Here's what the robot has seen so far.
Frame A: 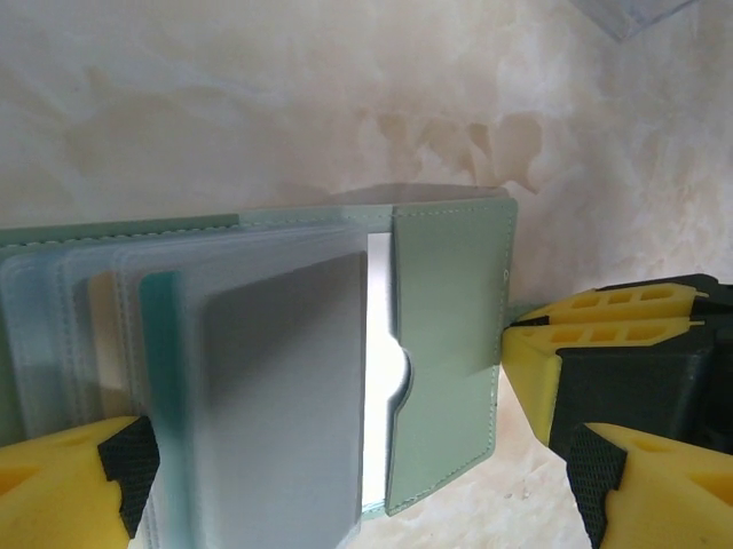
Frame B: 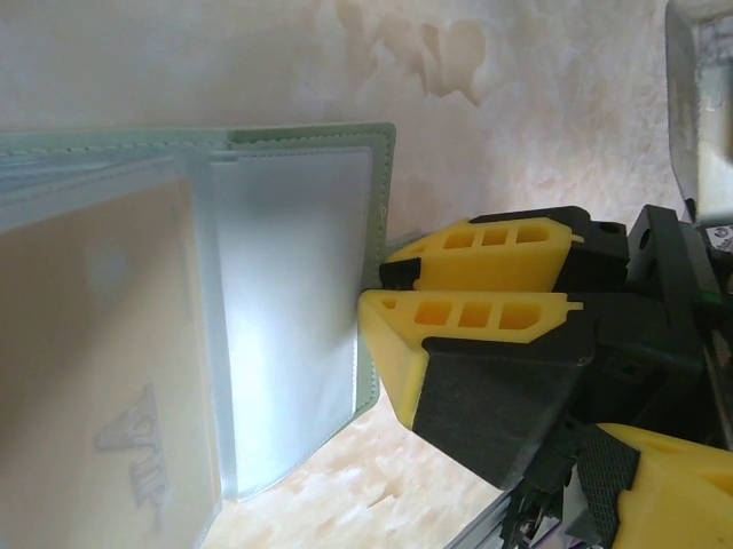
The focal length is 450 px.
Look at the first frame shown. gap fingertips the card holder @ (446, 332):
7 cm.
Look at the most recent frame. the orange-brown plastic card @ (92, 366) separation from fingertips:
6 cm.
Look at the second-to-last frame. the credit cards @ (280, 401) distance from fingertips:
3 cm.
